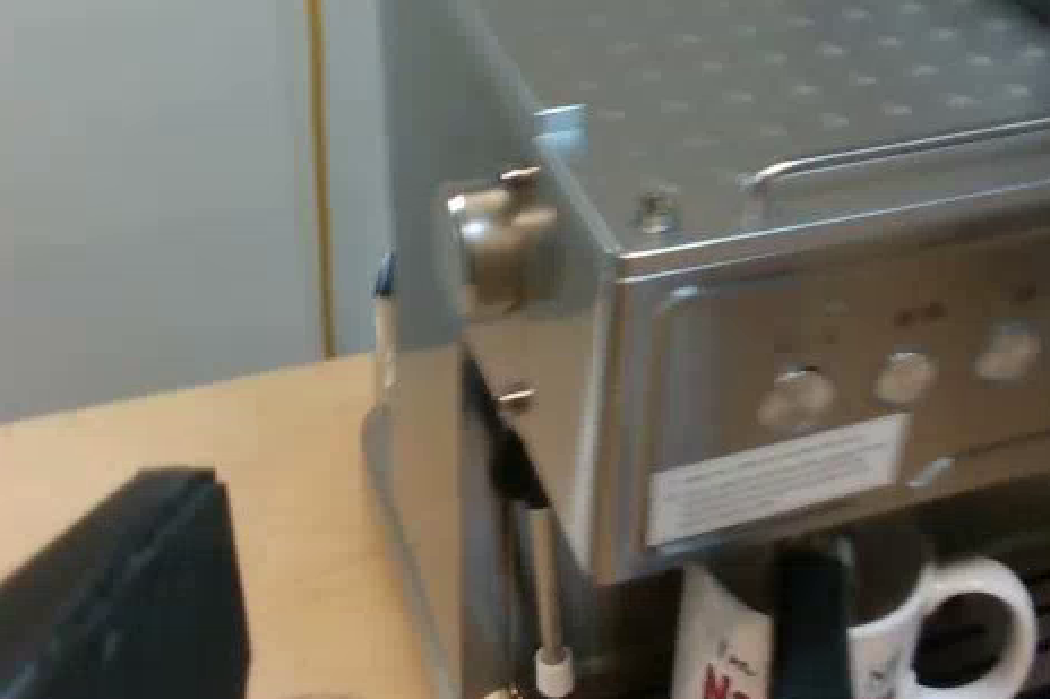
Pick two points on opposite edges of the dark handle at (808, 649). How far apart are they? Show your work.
Real size ≈ 1.9 cm
Opposite edges: (775, 649), (847, 649)
Apparent size = 847 − 775 = 72 px
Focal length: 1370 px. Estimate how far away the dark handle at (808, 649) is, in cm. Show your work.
Depth = focal length × real size ÷ apparent size = 1370 × 1.9 ÷ 72 = 36.2 cm
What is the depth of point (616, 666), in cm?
51.6
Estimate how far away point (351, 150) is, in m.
1.07
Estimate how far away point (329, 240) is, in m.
1.10
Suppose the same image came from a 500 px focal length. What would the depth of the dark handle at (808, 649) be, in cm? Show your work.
Depth = focal length × real size ÷ apparent size = 500 × 1.9 ÷ 72 = 13.2 cm
